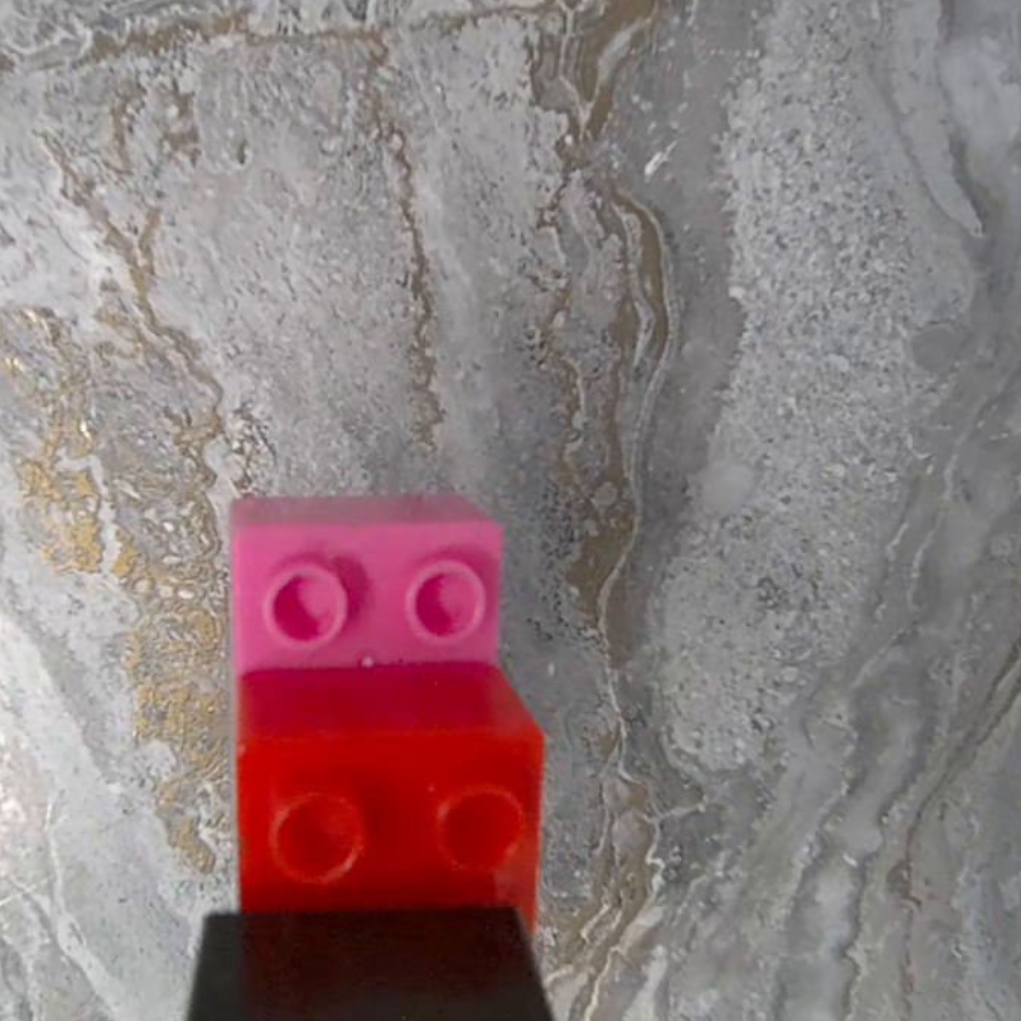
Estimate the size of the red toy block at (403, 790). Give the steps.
Actual size ~ 3.0 cm
Edge pixels: (237, 784), (540, 795)
Apparent size = sqrt((540 - 237)**2 + (795 - 784)**2) = 303 px
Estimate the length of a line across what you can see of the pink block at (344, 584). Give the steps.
Actual size ~ 2.8 cm
Edge pixels: (231, 586), (498, 582)
Apparent size = sqrt((498 - 231)**2 + (586 - 582)**2) = 267 px
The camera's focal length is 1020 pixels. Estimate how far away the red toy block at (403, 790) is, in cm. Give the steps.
Depth = focal length * actual size / apparent size = 1020 * 3.0 / 303 = 10.1 cm
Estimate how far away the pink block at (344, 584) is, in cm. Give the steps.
Depth = focal length * actual size / apparent size = 1020 * 2.8 / 267 = 10.7 cm
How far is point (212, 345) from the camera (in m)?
0.205
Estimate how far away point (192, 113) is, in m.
0.194
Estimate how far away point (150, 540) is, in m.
0.211
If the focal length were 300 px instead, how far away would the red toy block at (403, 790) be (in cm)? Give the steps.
Depth = focal length * actual size / apparent size = 300 * 3.0 / 303 = 3.0 cm
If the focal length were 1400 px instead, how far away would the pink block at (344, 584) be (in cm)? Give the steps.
Depth = focal length * actual size / apparent size = 1400 * 2.8 / 267 = 14.7 cm
